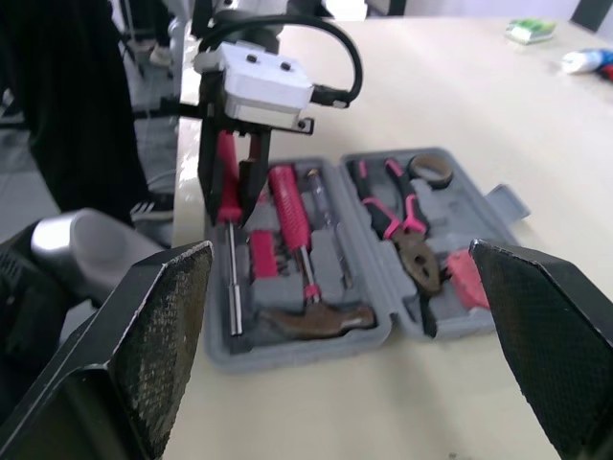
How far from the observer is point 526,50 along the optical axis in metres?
0.636

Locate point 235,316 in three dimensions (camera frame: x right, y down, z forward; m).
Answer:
(-0.048, 0.057, 0.250)

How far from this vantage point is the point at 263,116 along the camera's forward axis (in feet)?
0.713

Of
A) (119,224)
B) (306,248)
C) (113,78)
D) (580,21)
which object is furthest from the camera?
(113,78)

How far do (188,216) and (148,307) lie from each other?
0.929ft

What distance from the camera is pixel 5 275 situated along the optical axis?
293 millimetres

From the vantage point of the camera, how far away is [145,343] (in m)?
0.062

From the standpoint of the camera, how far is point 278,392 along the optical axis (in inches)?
8.98

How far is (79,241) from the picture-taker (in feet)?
1.212

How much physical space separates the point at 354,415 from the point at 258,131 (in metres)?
0.193

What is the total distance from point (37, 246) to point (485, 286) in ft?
1.336

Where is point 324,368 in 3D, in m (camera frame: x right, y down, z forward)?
(0.011, 0.088, 0.240)

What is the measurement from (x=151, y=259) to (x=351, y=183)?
0.277 meters

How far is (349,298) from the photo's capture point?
0.873ft

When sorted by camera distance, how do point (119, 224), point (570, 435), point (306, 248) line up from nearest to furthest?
point (570, 435)
point (306, 248)
point (119, 224)

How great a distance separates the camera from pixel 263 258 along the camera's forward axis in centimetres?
28.3

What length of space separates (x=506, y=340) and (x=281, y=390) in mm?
172

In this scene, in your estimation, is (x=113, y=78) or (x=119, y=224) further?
(x=113, y=78)

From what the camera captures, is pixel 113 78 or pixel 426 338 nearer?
pixel 426 338

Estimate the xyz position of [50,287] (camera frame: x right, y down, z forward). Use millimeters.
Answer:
(-227, 49, 326)

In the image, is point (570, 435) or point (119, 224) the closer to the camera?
point (570, 435)

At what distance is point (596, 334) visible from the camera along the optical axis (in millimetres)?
59

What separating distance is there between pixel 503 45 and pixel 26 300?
0.770m
